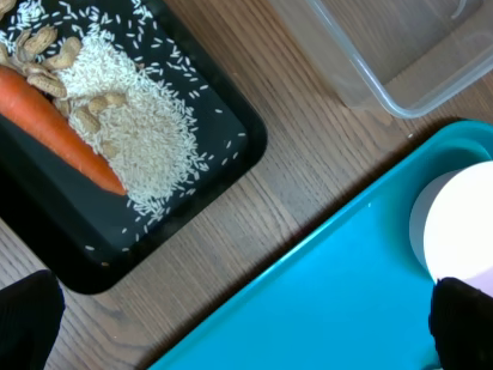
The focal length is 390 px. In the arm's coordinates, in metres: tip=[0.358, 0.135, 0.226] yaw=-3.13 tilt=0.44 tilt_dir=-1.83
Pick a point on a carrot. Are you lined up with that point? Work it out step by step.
Carrot: at (13, 98)
Spot straight below the gripper: (210, 186)
Error right in the picture: about -0.144 m
Error up in the picture: about 0.066 m
Picture right, in the arm's axes = (cos(yaw), sin(yaw)) = (cos(-3.13), sin(-3.13)) = (-1.000, -0.012)
Picture up, in the arm's axes = (-sin(yaw), cos(yaw)) = (0.012, -1.000)
Move = error right * picture right + error up * picture up = -0.144 * (-1.000, -0.012) + 0.066 * (0.012, -1.000) = (0.145, -0.064) m
Target = tip + move = (0.358, 0.135) + (0.145, -0.064) = (0.503, 0.071) m
Length of the move = sqrt(0.145^2 + (-0.064)^2) = 0.158 m
Lined up (within 0.02 m)? 0.158 >= 0.02, so no
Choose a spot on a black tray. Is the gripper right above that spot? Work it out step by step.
Black tray: at (56, 220)
Spot straight below the gripper: (210, 186)
Error right in the picture: about -0.122 m
Error up in the picture: about -0.029 m
Picture right, in the arm's axes = (cos(yaw), sin(yaw)) = (cos(-3.13), sin(-3.13)) = (-1.000, -0.012)
Picture up, in the arm's axes = (-sin(yaw), cos(yaw)) = (0.012, -1.000)
Move = error right * picture right + error up * picture up = -0.122 * (-1.000, -0.012) + (-0.029) * (0.012, -1.000) = (0.122, 0.030) m
Target = tip + move = (0.358, 0.135) + (0.122, 0.030) = (0.480, 0.165) m
Length of the move = sqrt(0.122^2 + 0.030^2) = 0.126 m
Lined up (within 0.02 m)? 0.126 >= 0.02, so no
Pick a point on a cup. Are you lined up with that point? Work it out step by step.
Cup: at (487, 220)
Spot straight below the gripper: (210, 186)
Error right in the picture: about 0.237 m
Error up in the picture: about -0.028 m
Picture right, in the arm's axes = (cos(yaw), sin(yaw)) = (cos(-3.13), sin(-3.13)) = (-1.000, -0.012)
Picture up, in the arm's axes = (-sin(yaw), cos(yaw)) = (0.012, -1.000)
Move = error right * picture right + error up * picture up = 0.237 * (-1.000, -0.012) + (-0.028) * (0.012, -1.000) = (-0.237, 0.025) m
Target = tip + move = (0.358, 0.135) + (-0.237, 0.025) = (0.121, 0.160) m
Length of the move = sqrt((-0.237)^2 + 0.025^2) = 0.238 m
Lined up (within 0.02 m)? 0.238 >= 0.02, so no
